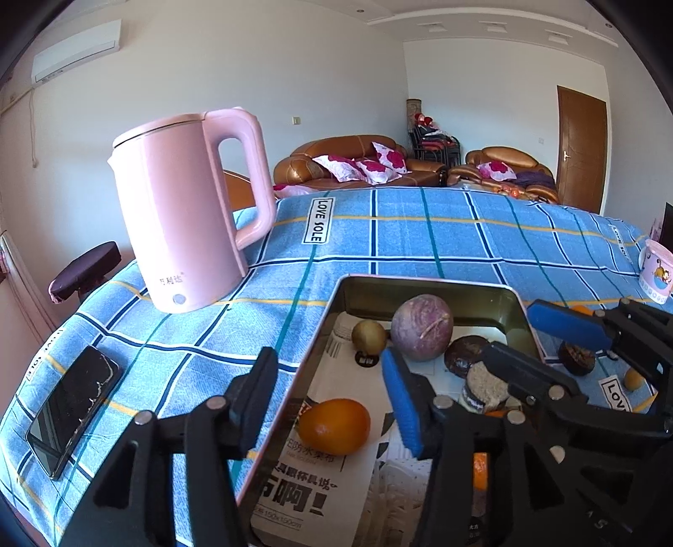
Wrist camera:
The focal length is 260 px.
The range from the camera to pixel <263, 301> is 10.4 inches.
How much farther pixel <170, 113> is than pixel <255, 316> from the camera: 45.9 inches.
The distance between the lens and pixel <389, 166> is 102.8 inches.
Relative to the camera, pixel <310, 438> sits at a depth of 4.7 inches.
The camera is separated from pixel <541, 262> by 10.3 inches.
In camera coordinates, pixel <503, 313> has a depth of 7.1 inches.
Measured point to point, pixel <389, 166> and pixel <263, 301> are 111.0 inches apart.
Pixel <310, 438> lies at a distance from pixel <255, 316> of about 5.8 inches.
